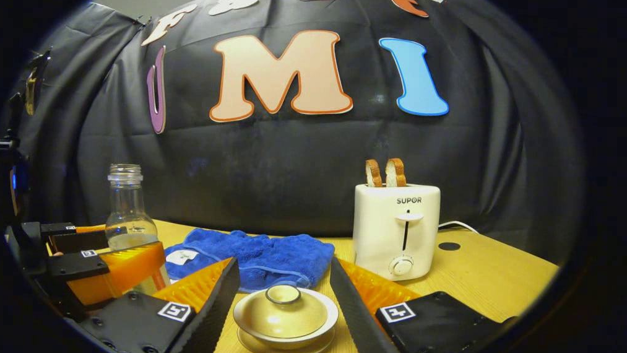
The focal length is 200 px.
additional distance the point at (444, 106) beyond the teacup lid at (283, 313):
317 mm
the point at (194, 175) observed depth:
515 mm
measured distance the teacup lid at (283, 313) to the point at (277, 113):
476 mm
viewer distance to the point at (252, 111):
476 mm
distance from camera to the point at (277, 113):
477 mm
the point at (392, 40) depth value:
448 mm
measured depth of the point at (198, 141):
498 mm
